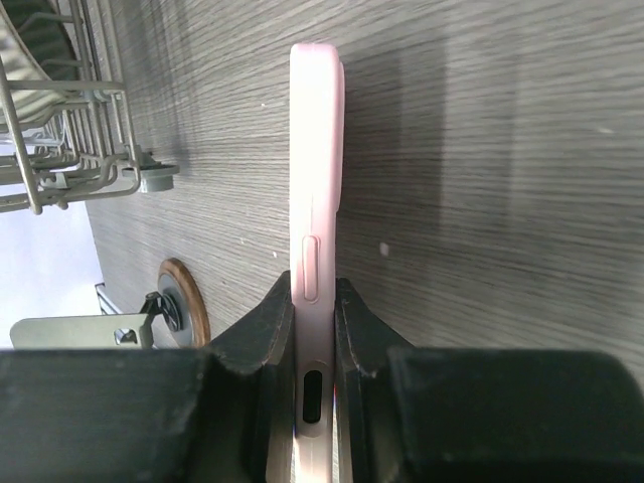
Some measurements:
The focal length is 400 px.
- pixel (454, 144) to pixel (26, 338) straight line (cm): 31
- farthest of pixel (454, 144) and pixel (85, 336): pixel (85, 336)
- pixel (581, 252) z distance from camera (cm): 10
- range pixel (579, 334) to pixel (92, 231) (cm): 72
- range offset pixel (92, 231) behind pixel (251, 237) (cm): 43
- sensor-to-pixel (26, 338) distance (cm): 28
